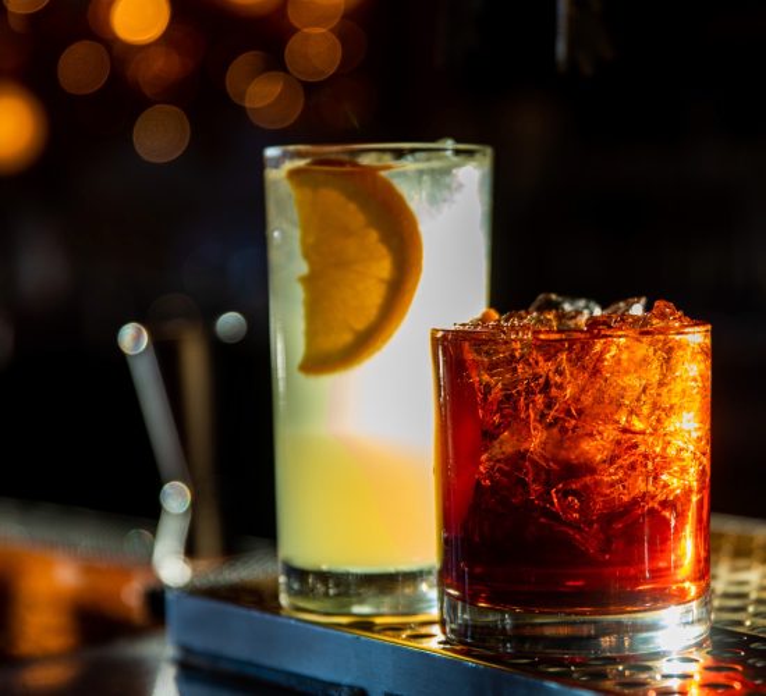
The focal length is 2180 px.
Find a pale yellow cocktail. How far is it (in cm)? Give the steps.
Location: (366, 361)
Endpoints: (346, 611), (383, 148)
Size in pixels = √((383 - 346)² + (611 - 148)²) = 464 px
Real size ≈ 14.6 cm
Distance from the camera = focal length · real size / size in pixels = 2180 · 14.6 / 464 = 68.6 cm
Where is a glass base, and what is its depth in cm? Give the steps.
Location: (577, 628)
Endpoints: (446, 628), (708, 631)
Size in pixels = √((708 - 446)² + (631 - 628)²) = 262 px
Real size ≈ 7.4 cm
Distance from the camera = focal length · real size / size in pixels = 2180 · 7.4 / 262 = 61.6 cm
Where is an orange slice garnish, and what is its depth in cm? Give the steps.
Location: (351, 261)
Endpoints: (351, 163), (351, 366)
Size in pixels = 366 - 163 = 203 px
Real size ≈ 6.3 cm
Distance from the camera = focal length · real size / size in pixels = 2180 · 6.3 / 203 = 67.7 cm
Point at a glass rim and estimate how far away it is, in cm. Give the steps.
Location: (564, 333)
Endpoints: (431, 333), (712, 330)
Size in pixels = √((712 - 431)² + (333 - 330)²) = 281 px
Real size ≈ 8.0 cm
Distance from the camera = focal length · real size / size in pixels = 2180 · 8.0 / 281 = 62.1 cm
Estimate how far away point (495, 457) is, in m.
0.619
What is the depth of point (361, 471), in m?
0.683
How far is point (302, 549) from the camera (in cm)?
69.0
